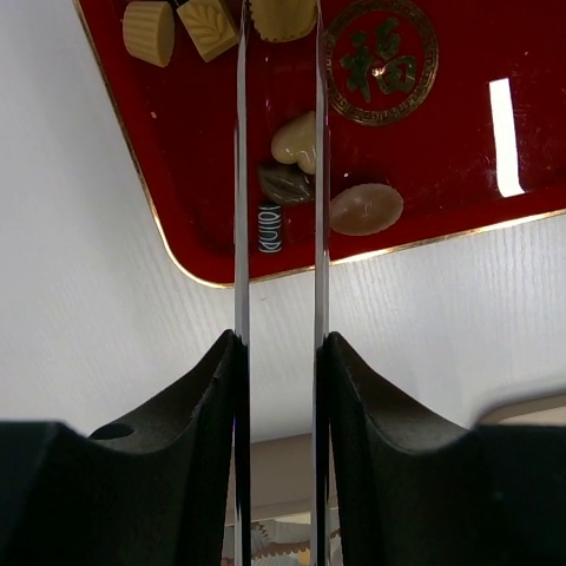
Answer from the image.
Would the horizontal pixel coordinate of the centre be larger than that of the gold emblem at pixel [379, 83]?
no

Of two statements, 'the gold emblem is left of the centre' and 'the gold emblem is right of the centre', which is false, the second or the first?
the first

